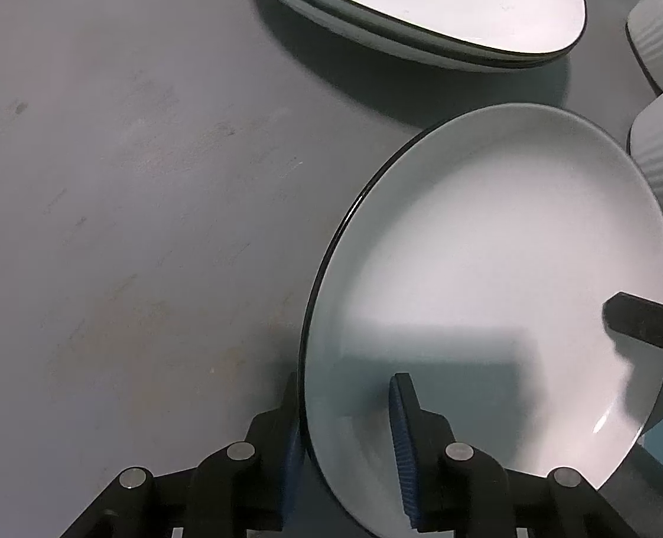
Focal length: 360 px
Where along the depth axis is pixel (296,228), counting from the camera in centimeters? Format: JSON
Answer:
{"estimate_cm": 10.8}
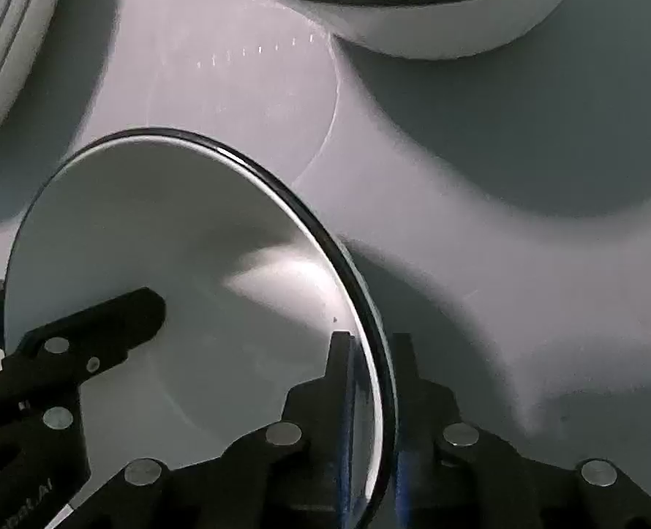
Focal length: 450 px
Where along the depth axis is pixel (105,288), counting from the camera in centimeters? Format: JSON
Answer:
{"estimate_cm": 13.0}
